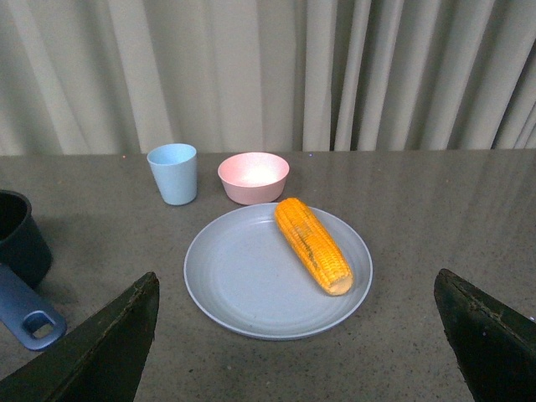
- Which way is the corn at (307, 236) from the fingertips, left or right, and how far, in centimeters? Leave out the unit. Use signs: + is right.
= +3.9
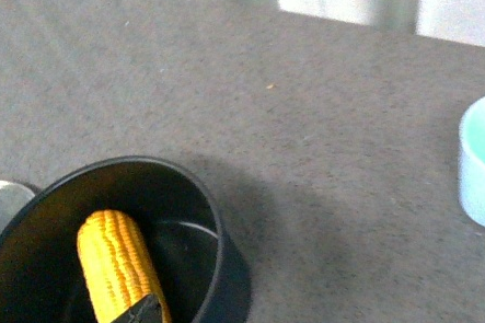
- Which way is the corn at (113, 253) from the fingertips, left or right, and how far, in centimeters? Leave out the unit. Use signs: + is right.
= -14.6
